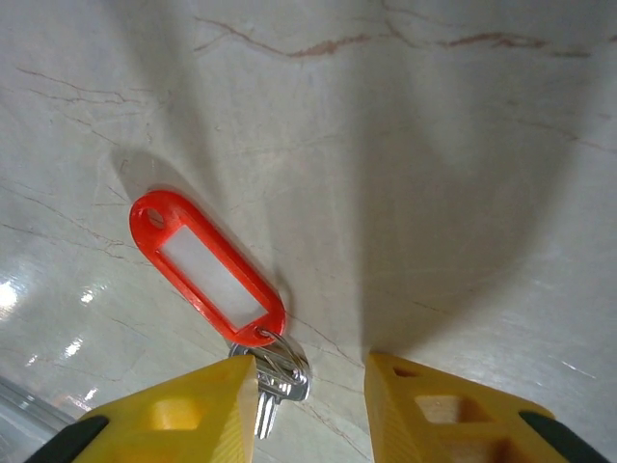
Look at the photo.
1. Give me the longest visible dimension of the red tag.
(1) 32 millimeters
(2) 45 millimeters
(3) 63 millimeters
(2)
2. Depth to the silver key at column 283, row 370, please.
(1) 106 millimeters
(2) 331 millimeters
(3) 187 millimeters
(1)
